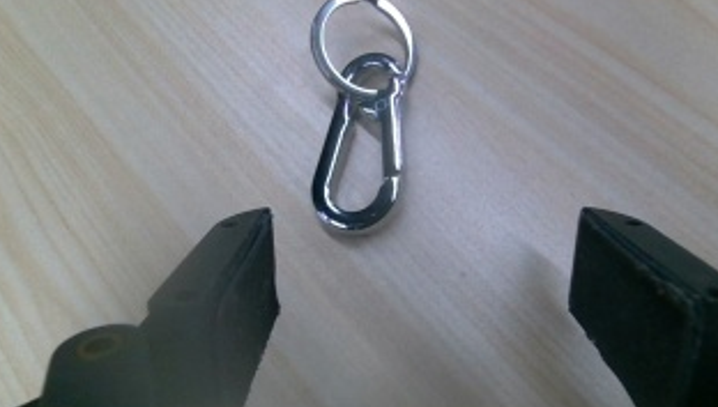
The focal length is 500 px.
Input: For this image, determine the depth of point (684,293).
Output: Its depth is about 6.5 cm.
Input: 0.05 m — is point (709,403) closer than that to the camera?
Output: no
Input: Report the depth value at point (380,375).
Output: Close to 12.0 cm.
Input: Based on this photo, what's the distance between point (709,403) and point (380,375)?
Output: Straight line: 7.1 cm.
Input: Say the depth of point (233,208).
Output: It's about 13.6 cm away.
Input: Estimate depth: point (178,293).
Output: Point (178,293) sits about 7.0 cm away.
